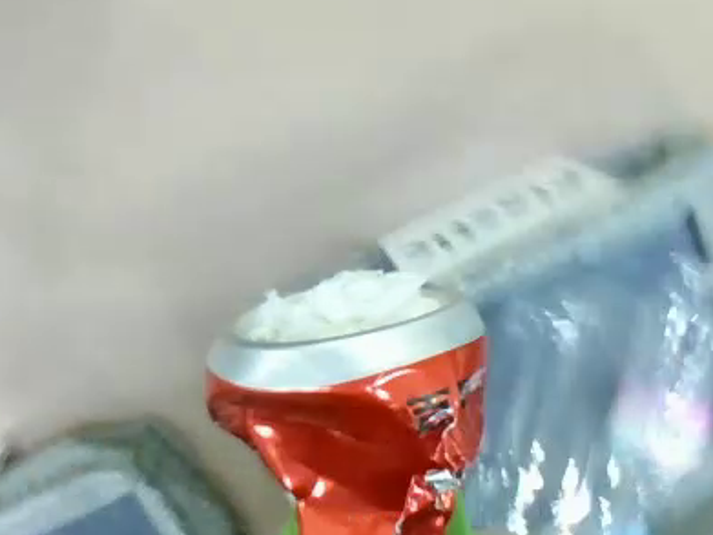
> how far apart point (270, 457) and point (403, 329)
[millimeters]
31
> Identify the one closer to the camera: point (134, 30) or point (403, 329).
point (403, 329)
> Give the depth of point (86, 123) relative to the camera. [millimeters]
345
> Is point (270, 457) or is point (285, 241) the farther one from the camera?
point (285, 241)
